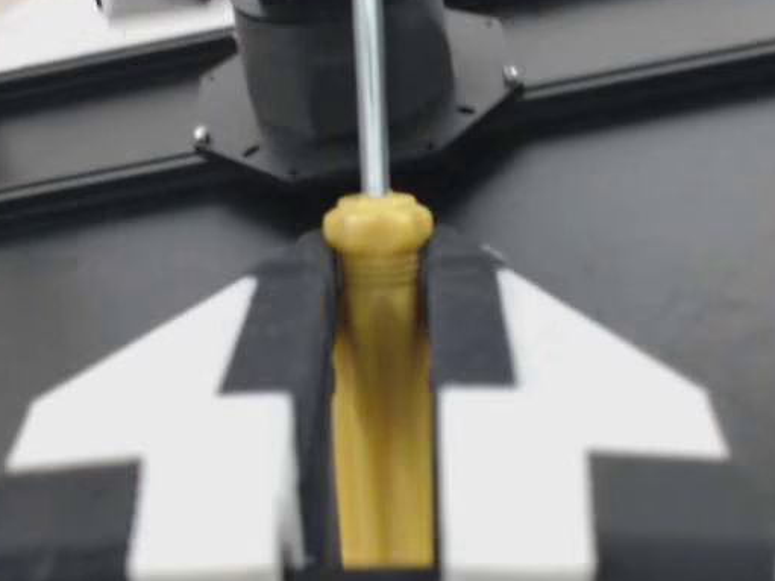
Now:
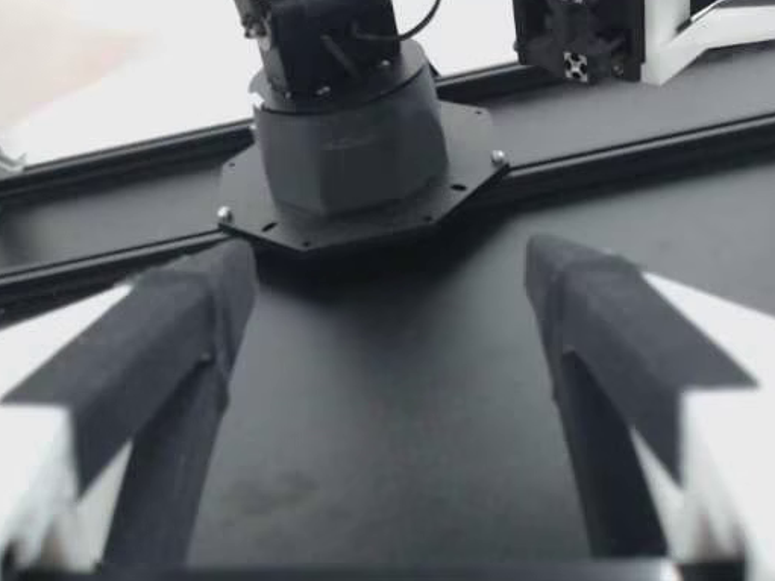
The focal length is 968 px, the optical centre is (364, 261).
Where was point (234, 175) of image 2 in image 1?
[213, 90]
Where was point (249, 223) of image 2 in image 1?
[229, 147]
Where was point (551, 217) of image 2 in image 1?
[569, 146]
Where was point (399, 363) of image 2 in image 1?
hidden
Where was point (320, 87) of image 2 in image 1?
out of view
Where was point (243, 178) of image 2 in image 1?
[223, 94]
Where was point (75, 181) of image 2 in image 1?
[40, 92]
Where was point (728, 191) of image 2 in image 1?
[771, 121]
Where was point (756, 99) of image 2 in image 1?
out of view
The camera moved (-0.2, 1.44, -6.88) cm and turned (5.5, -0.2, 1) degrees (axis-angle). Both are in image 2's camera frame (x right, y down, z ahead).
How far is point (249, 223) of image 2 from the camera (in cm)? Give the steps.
Match in image 1: (229, 147)
Lens distortion: small
With the camera's turn undone = (229, 147) rotated by (-5.5, 0.2, -1) degrees = (232, 243)
Shift in y = 243 − 223 = 20 px
Pixels from centre = 243 − 261 = -18 px
Depth = (focal length × move down − pixels from centre × move ahead) / shift = (968 × 1.44 − (-18) × (-6.88)) / 20 = (1393.92 − 123.84) / 20 = 1270.08 / 20 = 63.5 cm
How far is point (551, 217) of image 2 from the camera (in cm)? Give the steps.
Match in image 1: (569, 146)
Lens distortion: small
With the camera's turn undone = (569, 146) rotated by (-5.5, 0.2, -1) degrees = (570, 236)
Shift in x = 570 − 551 = 19 px
Pixels from centre = 570 − 364 = 206 px
Depth = (focal length × move right − pixels from centre × move ahead) / shift = (968 × (-0.2) − 206 × (-6.88)) / 19 = (-193.6 − (-1417.28)) / 19 = 1223.68 / 19 = 64.4 cm
